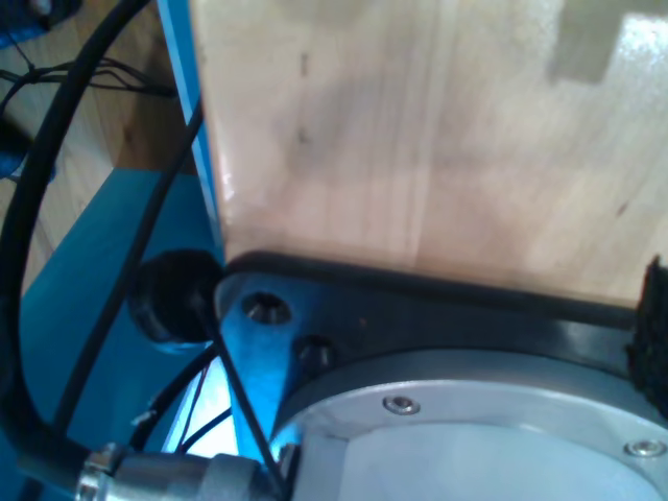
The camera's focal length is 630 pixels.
What's the camera depth reading for the surface at (459,453)? [cm]
Answer:
14.1 cm
Depth to the surface at (466,41), please. [cm]
Answer:
9.2 cm
the depth at the surface at (311,411)? [cm]
Answer:
14.7 cm
